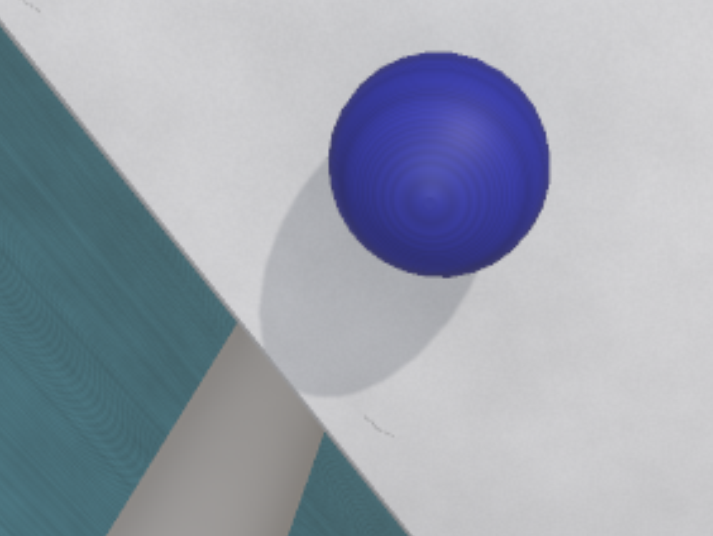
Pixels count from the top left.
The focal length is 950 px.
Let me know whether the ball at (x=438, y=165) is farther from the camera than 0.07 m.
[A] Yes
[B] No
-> [A] Yes
